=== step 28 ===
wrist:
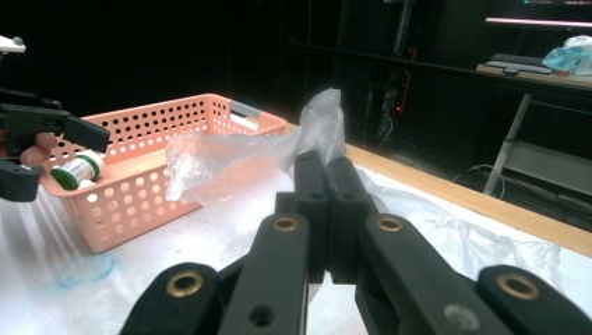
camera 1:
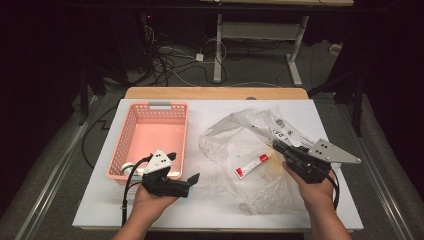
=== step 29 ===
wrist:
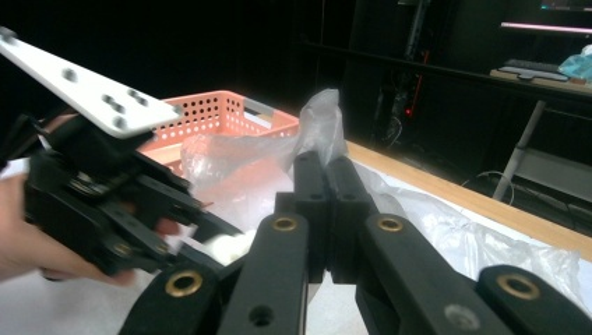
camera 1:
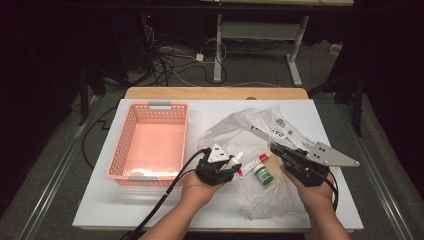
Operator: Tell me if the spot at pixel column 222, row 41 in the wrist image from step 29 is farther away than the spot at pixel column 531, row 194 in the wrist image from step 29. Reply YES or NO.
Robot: NO
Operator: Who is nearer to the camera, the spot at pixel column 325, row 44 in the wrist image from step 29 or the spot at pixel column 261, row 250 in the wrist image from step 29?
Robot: The spot at pixel column 261, row 250 in the wrist image from step 29
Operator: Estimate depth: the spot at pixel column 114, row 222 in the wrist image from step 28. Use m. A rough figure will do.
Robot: About 0.31 metres
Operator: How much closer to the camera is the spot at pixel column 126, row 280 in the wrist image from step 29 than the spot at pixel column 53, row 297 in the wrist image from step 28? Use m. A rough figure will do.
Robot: 0.08 metres
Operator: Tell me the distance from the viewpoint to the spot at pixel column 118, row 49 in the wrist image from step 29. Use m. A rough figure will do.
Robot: About 0.96 metres
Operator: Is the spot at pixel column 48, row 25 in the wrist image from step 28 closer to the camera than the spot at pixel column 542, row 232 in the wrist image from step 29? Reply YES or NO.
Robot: NO
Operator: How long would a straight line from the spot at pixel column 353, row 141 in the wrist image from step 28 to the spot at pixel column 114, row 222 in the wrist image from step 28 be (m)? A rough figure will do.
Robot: About 1.61 metres
